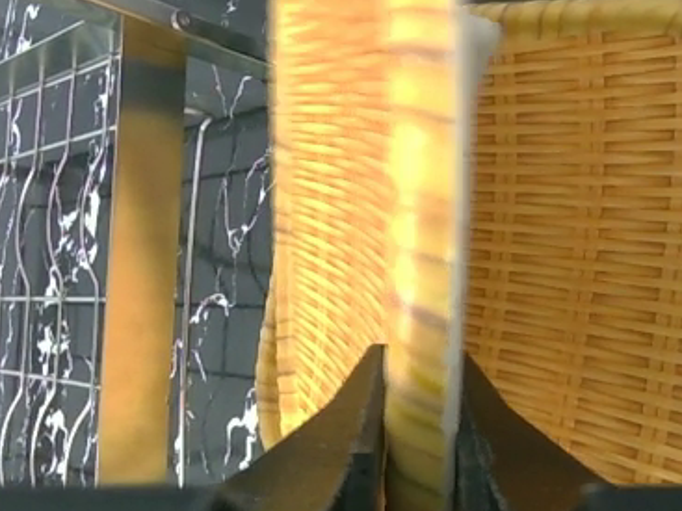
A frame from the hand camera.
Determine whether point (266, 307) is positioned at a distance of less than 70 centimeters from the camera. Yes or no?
yes

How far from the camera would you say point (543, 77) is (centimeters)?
21.9

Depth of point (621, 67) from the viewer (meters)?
0.202

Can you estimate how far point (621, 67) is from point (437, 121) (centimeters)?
13.0

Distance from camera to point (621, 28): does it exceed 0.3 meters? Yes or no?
no

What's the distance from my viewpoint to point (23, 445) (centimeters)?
51.4

